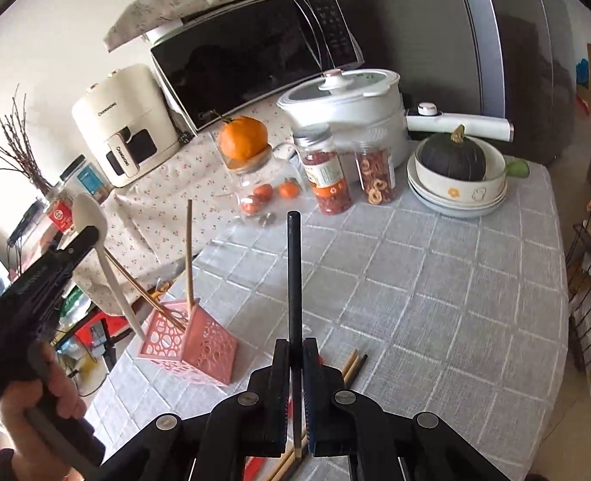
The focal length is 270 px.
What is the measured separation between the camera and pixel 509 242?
28.8 cm

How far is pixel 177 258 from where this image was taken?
0.692m

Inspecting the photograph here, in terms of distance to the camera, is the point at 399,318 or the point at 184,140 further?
the point at 184,140

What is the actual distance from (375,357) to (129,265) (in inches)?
27.53

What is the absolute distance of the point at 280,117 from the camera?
63.6 centimetres

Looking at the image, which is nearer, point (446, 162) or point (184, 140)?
point (446, 162)

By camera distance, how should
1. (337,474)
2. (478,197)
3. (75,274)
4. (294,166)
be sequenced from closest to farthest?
(337,474), (478,197), (294,166), (75,274)

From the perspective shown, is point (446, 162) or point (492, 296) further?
point (446, 162)

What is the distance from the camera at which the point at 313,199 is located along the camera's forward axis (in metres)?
0.499

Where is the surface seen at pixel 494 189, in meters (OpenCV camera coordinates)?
(0.273, -0.083, 0.289)

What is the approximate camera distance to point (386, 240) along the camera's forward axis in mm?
370

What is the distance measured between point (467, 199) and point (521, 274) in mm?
126

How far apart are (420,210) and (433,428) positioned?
384mm

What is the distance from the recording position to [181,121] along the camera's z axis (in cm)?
59.0

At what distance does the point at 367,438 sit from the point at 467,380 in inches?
9.33

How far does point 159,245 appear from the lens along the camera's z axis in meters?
0.669

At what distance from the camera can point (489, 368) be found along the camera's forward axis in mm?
200

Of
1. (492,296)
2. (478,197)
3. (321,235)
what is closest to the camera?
(492,296)

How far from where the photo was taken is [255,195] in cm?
51.9

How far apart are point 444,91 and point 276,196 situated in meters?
0.539

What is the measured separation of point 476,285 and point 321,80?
491 mm

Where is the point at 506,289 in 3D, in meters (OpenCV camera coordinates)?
(0.262, 0.049, 0.249)

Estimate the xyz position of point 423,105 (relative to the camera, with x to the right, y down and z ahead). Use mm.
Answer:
(223, -250, 391)
